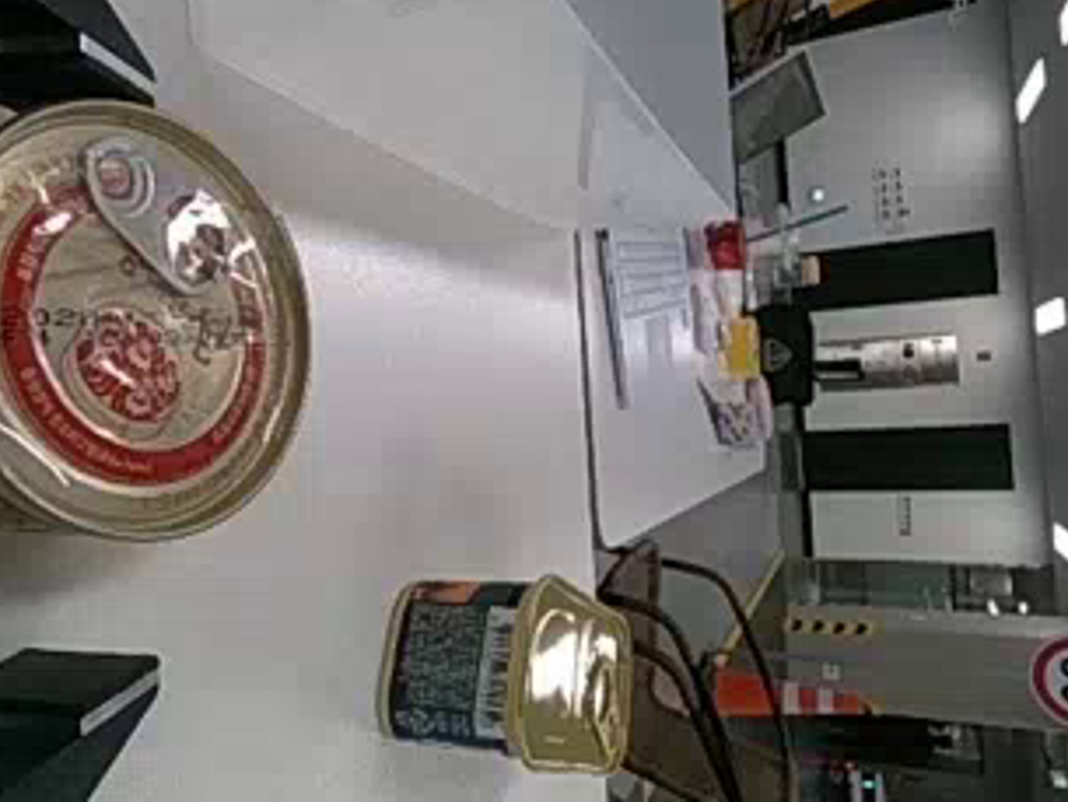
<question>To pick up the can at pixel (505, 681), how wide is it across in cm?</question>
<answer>4.6</answer>
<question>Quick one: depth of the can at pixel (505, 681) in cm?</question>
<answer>21.8</answer>
